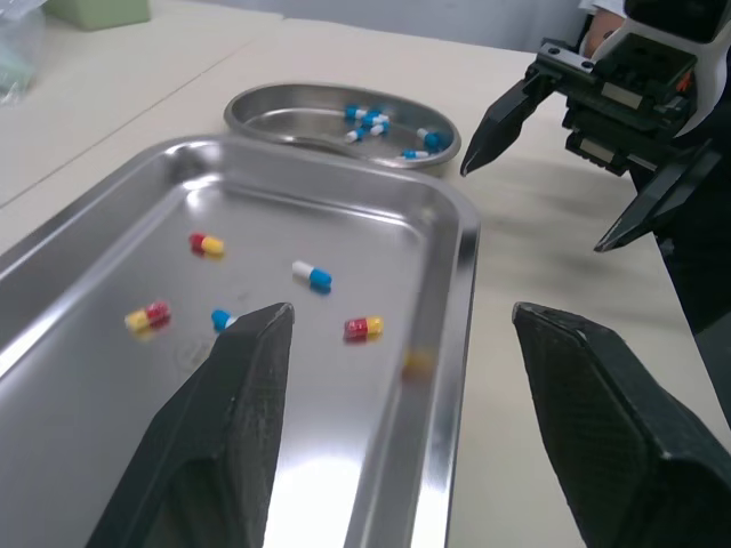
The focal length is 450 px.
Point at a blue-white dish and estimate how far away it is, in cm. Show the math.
Position in the image: (287, 121)
Edge pixels: (234, 98), (461, 145)
Apparent span = √((461 - 234)² + (145 - 98)²) = 232 px
True span ≈ 17.8 cm
Depth = focal length · true span / apparent span = 450 · 17.8 / 232 = 34.5 cm
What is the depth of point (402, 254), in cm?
25.8
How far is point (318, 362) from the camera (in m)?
0.20
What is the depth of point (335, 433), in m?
0.17
